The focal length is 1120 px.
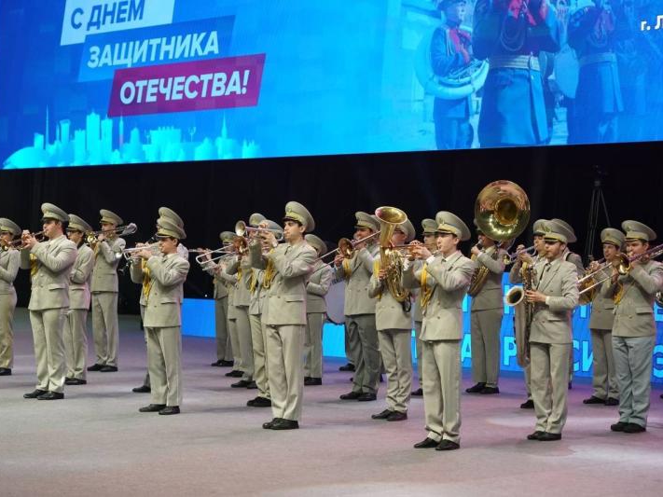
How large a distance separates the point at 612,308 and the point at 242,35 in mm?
6470

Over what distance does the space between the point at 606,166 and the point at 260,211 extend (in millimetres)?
5625

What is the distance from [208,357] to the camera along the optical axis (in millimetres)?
13433

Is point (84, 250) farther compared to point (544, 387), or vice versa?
point (84, 250)

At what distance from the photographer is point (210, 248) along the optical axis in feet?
57.4

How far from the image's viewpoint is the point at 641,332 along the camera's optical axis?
8.33 meters

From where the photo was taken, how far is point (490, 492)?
6.00 metres

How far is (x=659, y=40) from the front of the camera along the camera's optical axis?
10794 mm

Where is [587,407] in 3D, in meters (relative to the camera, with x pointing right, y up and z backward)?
(2.19, -1.37, -9.60)

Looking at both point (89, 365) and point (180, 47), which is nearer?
point (89, 365)

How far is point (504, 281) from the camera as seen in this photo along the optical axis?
489 inches

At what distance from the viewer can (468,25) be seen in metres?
12.0

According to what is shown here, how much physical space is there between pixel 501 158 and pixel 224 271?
4.07 metres

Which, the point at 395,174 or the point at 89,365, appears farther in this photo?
the point at 395,174

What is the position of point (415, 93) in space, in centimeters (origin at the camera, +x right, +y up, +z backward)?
(94, 174, -1255)

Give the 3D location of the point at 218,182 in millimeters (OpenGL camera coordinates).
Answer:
(-1750, 1027, -17313)

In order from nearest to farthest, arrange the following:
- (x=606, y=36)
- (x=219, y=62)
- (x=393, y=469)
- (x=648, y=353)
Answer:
1. (x=393, y=469)
2. (x=648, y=353)
3. (x=606, y=36)
4. (x=219, y=62)

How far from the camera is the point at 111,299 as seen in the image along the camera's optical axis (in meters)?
12.0

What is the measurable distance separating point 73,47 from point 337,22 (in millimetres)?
4730

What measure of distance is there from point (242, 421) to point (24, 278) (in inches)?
531

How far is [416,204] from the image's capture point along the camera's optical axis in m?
14.7

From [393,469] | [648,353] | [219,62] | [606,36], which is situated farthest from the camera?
[219,62]

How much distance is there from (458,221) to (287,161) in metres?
8.91
